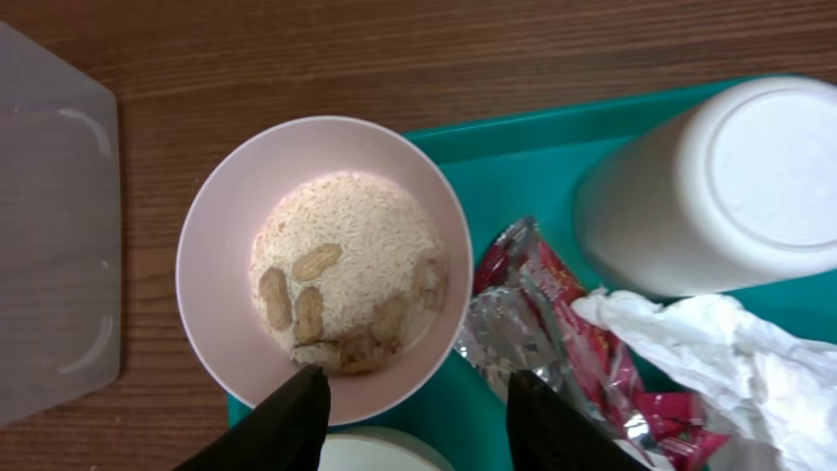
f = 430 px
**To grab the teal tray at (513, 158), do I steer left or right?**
right

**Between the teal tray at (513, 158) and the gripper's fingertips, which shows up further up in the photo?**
the teal tray at (513, 158)

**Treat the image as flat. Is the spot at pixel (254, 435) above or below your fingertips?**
below

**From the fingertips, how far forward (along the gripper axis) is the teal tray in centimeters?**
13.2

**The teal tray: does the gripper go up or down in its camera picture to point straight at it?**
up

